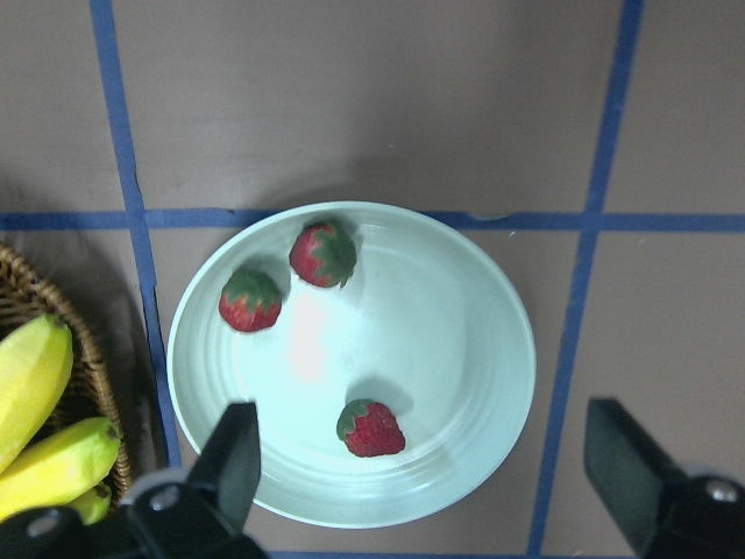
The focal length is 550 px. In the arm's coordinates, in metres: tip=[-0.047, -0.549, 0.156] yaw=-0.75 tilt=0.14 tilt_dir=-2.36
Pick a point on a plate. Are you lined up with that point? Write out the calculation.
Plate: at (425, 334)
Where the gripper would land: (410, 267)
Offset right in the image ≈ 0.008 m
Offset up in the image ≈ -0.041 m
Image right, in the arm's axes = (cos(yaw), sin(yaw)) = (cos(-0.75), sin(-0.75)) = (0.732, -0.682)
Image up, in the arm's axes = (-sin(yaw), cos(yaw)) = (0.682, 0.732)
Move = offset right × image right + offset up × image up = 0.008 × (0.732, -0.682) + (-0.041) × (0.682, 0.732) = (-0.022, -0.035) m
Goal = tip + move = (-0.047, -0.549) + (-0.022, -0.035) = (-0.069, -0.584) m
Distance to move = √((-0.022)² + (-0.035)²) = 0.041 m
Lined up (within 0.02 m)? 0.041 ≥ 0.02, so no
